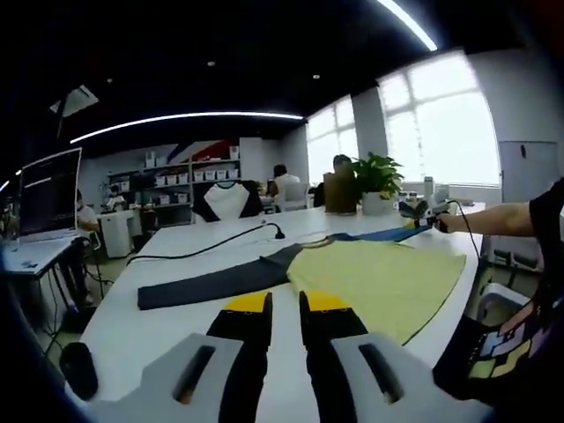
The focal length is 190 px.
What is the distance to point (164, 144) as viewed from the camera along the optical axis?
431.2cm

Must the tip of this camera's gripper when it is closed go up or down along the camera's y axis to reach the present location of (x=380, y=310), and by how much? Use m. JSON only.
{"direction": "down", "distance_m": 0.100}

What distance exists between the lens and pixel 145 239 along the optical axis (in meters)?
2.710

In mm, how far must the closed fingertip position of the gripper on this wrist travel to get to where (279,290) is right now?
219

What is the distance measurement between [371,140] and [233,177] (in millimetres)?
3722

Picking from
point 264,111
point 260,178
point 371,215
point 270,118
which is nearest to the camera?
point 371,215

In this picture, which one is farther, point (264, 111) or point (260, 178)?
point (260, 178)

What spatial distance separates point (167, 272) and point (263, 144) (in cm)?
554.1

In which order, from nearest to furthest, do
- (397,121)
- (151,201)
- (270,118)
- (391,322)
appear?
(391,322) → (397,121) → (151,201) → (270,118)

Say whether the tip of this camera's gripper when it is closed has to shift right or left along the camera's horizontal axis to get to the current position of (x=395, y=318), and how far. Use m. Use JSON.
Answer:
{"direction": "right", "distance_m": 0.153}

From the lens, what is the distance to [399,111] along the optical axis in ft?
7.034

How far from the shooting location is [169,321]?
20.4 centimetres

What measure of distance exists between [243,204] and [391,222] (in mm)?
931

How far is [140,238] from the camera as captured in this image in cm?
263.1

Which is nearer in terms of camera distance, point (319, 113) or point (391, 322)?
point (391, 322)

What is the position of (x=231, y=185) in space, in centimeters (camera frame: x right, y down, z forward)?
(-40.2, -16.5, 126.7)

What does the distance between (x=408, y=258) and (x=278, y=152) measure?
561.9 centimetres

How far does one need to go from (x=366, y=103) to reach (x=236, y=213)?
2.877m

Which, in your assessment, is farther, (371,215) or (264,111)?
(264,111)

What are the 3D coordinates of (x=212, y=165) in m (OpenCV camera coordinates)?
(-2.115, -1.224, 4.820)

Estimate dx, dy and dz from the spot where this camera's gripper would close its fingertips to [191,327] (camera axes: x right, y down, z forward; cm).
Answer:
(-13.7, 12.2, 7.7)

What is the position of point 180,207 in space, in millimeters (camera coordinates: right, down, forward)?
(-2974, -34, 4503)

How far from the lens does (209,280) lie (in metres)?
0.347

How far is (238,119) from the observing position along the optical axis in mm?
4473

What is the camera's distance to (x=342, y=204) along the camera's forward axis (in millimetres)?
1139

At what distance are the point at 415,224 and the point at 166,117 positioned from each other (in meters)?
4.210

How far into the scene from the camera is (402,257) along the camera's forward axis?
38.1cm
